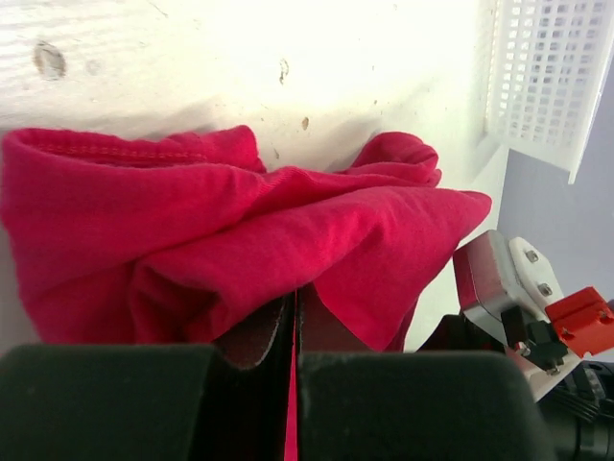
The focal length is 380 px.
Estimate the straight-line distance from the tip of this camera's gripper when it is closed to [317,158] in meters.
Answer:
0.078

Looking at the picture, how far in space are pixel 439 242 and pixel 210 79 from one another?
11.8cm

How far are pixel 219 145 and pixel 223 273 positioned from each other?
0.049 meters

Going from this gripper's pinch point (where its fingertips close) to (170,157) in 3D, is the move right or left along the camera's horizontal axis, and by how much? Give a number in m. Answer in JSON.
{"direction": "left", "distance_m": 0.033}

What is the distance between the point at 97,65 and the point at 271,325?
84mm

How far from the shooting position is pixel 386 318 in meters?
0.169

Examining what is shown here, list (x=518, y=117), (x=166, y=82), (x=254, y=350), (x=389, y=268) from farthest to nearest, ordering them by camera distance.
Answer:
1. (x=518, y=117)
2. (x=389, y=268)
3. (x=166, y=82)
4. (x=254, y=350)

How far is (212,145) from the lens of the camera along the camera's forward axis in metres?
0.119

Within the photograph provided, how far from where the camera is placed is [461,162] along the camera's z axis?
415mm

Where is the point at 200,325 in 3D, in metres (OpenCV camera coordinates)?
(-0.030, 0.024, 0.100)

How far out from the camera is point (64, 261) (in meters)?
0.085

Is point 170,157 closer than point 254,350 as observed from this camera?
No

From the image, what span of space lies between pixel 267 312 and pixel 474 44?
367 millimetres

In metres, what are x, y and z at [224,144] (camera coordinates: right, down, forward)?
(-0.029, -0.029, 0.123)

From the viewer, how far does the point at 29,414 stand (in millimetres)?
30

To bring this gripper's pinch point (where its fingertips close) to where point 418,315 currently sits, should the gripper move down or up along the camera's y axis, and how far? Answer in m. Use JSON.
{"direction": "down", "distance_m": 0.066}

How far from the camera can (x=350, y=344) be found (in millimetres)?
83

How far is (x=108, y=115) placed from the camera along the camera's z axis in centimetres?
10.7

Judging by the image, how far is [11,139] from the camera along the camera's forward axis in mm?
78

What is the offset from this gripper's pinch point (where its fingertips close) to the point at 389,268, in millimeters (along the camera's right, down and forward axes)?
(40, -10, 7)

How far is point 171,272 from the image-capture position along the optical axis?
0.092m

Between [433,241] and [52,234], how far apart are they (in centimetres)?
14.0

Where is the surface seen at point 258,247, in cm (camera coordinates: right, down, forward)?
(-1.5, 0.4, 10.3)

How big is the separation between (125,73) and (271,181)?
0.173ft

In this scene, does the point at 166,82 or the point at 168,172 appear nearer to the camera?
the point at 168,172

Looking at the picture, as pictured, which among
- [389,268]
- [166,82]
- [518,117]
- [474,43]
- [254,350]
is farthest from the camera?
[518,117]

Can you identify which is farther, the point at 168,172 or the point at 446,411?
the point at 168,172
